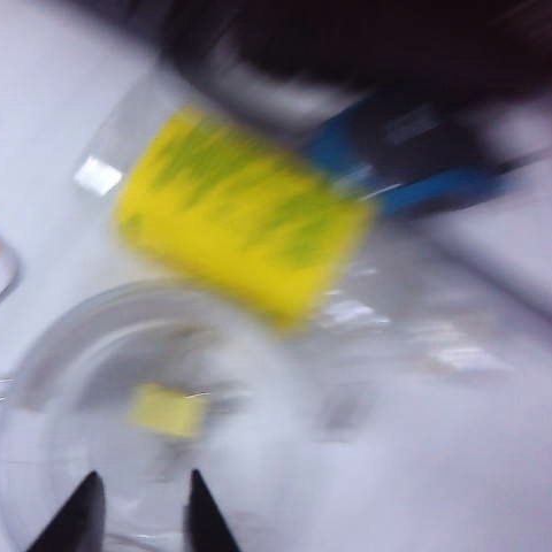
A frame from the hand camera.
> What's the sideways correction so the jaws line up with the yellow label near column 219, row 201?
right 14 mm
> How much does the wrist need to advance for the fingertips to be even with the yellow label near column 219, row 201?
~109 mm
